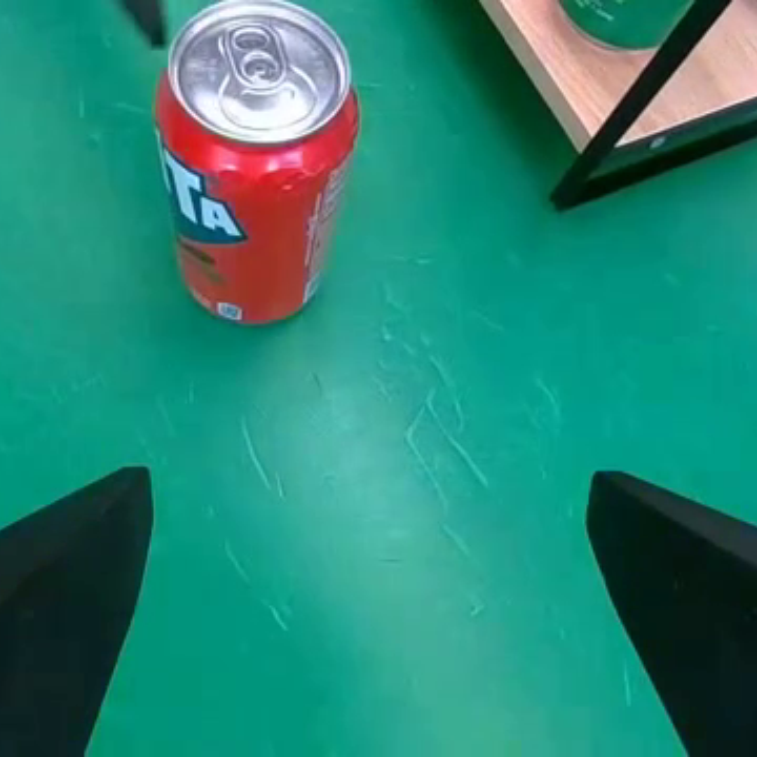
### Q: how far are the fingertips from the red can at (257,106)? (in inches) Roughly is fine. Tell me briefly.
About 5 inches straight-line.

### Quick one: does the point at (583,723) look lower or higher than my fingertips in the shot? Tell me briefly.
In the shot, the point at (583,723) appears lower than the fingertips.

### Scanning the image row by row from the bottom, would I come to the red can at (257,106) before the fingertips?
No.

